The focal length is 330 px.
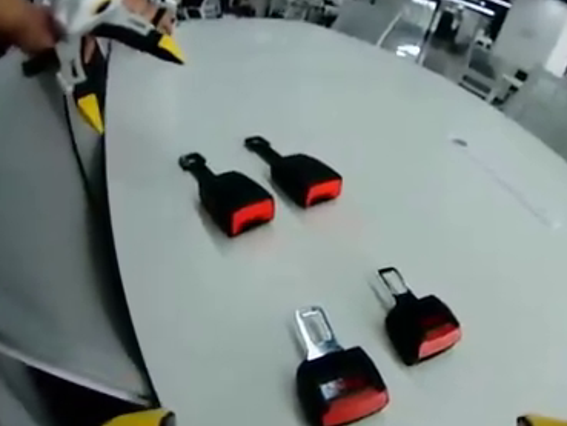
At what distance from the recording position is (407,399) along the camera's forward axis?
191mm

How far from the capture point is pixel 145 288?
0.797ft

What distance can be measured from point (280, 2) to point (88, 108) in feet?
16.401

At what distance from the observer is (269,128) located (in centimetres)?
48.2

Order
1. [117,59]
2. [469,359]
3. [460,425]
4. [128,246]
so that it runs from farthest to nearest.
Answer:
[117,59] > [128,246] > [469,359] > [460,425]

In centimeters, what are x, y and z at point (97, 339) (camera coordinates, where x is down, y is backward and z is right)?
(8.4, -20.1, -14.2)

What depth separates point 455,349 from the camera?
226mm

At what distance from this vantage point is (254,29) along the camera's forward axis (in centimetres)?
129.8

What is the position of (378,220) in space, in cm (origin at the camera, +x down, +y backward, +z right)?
(0.7, -34.2, 10.3)

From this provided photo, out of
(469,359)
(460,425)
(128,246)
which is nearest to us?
(460,425)

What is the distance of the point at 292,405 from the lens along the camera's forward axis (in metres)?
0.184

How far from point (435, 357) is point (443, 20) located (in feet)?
16.080

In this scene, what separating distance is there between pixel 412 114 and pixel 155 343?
0.663 m

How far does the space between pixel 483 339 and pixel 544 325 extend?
0.345 ft

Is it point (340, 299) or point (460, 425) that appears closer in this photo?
point (460, 425)

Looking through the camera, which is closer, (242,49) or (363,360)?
(363,360)

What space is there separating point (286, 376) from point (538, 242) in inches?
16.50

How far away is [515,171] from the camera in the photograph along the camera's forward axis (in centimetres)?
55.9

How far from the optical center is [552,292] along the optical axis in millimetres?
295

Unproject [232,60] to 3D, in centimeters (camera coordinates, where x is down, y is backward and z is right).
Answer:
(-40.7, -79.3, -14.3)

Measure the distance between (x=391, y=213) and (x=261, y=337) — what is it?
214 mm

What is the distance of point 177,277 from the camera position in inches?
10.01

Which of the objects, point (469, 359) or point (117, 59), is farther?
point (117, 59)
